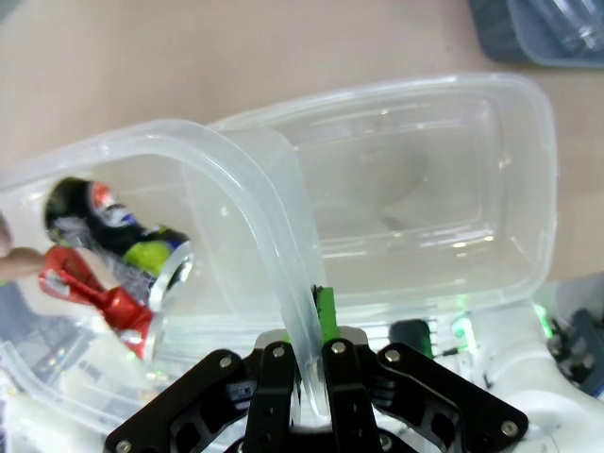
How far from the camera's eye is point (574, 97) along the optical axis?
0.272 meters

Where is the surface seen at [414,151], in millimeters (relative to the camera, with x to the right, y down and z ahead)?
(118, -86, 340)

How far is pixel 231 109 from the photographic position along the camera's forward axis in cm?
36.0

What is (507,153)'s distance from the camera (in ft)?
1.042

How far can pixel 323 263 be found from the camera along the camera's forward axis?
0.408 m

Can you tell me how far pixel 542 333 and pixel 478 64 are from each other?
39.5 centimetres

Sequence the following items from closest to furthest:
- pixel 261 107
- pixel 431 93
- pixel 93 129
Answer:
pixel 431 93 → pixel 261 107 → pixel 93 129

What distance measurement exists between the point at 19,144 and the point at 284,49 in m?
0.500

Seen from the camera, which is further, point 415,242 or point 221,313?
point 221,313

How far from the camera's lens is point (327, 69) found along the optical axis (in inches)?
12.75

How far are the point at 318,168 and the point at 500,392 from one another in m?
0.373

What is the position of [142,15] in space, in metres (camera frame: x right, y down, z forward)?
(-0.198, -0.269, 0.329)

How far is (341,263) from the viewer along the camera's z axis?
1.339ft

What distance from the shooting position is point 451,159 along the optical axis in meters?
0.334

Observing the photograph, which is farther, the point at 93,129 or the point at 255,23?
the point at 93,129

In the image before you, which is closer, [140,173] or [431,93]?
[431,93]

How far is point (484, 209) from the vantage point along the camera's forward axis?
0.347 metres

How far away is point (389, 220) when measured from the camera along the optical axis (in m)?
0.375

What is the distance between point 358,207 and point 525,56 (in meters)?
0.254

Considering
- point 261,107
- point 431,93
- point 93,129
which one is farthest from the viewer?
point 93,129

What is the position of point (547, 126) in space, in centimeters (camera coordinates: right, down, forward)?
(26.9, -11.7, 29.4)

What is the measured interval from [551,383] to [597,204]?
0.761 feet

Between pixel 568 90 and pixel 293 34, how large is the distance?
0.310 meters
